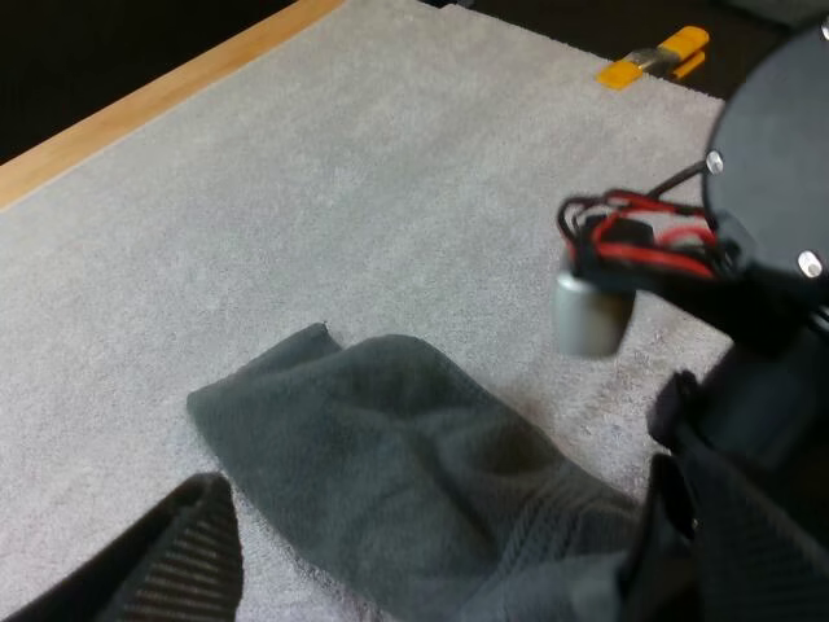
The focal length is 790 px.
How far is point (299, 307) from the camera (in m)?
0.507
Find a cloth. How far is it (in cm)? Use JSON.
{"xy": [395, 473], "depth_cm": 41.0}
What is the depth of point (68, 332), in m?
0.501
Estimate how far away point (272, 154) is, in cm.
61.1
